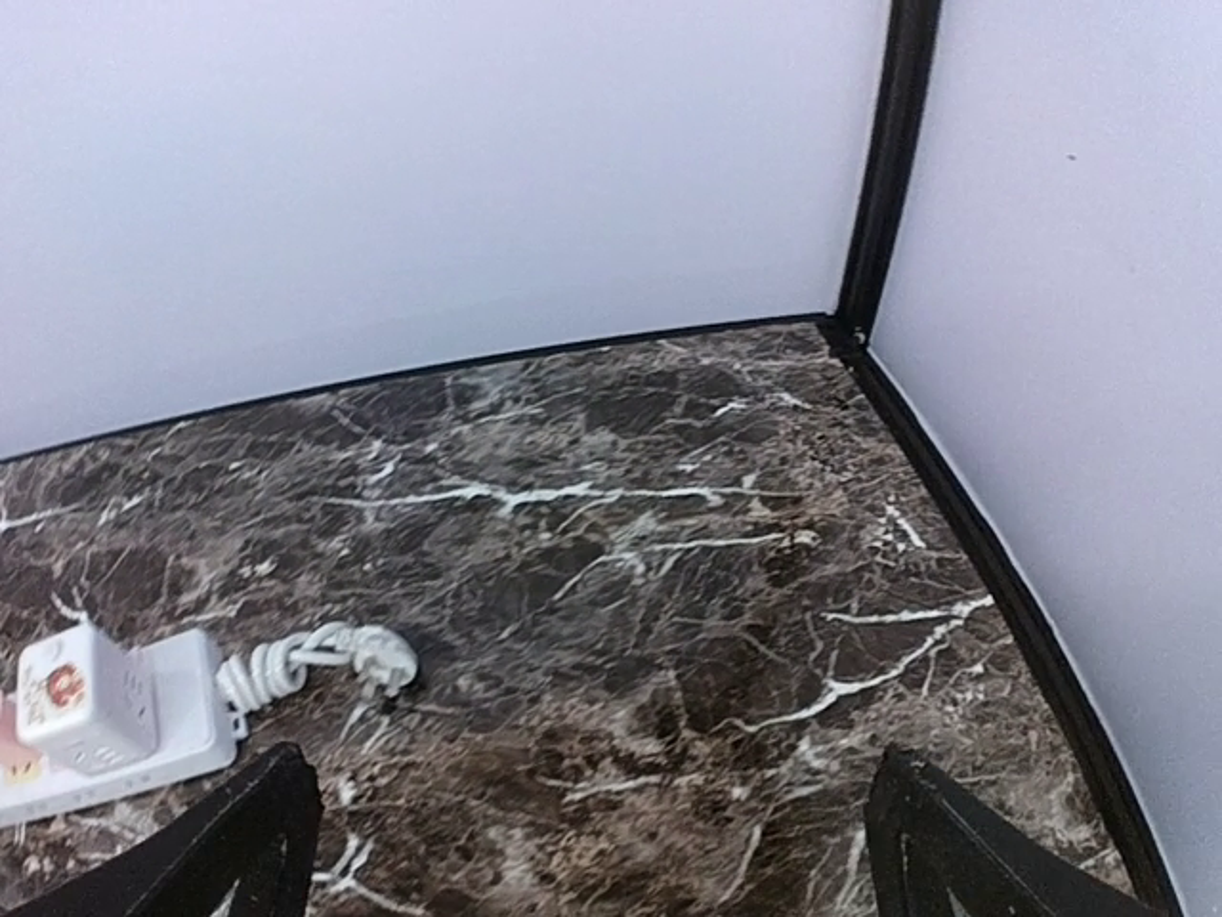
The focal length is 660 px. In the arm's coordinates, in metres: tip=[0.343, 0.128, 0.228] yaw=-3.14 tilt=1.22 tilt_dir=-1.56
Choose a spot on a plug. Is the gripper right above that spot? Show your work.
Plug: at (86, 711)
Spot straight below the gripper: (611, 912)
Gap right in the image ≈ -0.238 m
Gap up in the image ≈ 0.045 m
Image right, in the arm's axes = (cos(yaw), sin(yaw)) = (cos(-3.14), sin(-3.14)) = (-1.000, -0.002)
Image up, in the arm's axes = (-sin(yaw), cos(yaw)) = (0.002, -1.000)
Move = gap right * image right + gap up * image up = -0.238 * (-1.000, -0.002) + 0.045 * (0.002, -1.000) = (0.238, -0.045) m
Goal = tip + move = (0.343, 0.128) + (0.238, -0.045) = (0.581, 0.083) m
Length of the move = sqrt(0.238^2 + (-0.045)^2) = 0.242 m
Lined up (within 0.02 m)? 0.242 >= 0.02, so no
